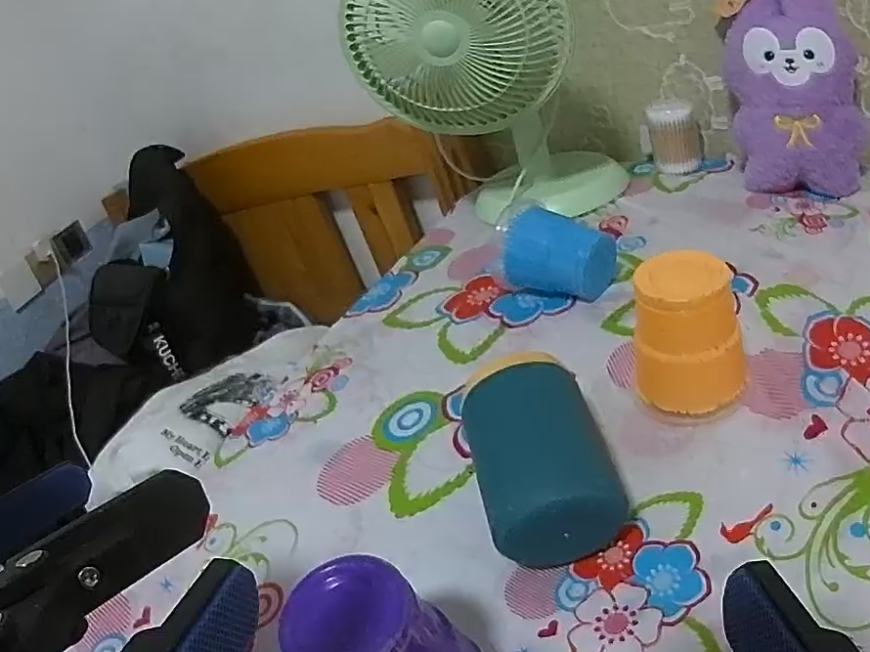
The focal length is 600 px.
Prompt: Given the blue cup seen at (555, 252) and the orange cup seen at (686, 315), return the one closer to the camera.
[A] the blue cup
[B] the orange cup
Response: [B]

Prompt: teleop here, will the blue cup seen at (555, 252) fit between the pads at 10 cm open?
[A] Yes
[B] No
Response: [A]

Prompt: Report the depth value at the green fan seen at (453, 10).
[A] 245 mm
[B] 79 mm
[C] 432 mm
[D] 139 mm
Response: [C]

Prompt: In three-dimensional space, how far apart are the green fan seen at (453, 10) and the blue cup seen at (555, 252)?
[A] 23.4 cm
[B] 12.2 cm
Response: [A]

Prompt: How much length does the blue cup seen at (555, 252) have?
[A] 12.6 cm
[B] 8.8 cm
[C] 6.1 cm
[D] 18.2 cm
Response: [B]

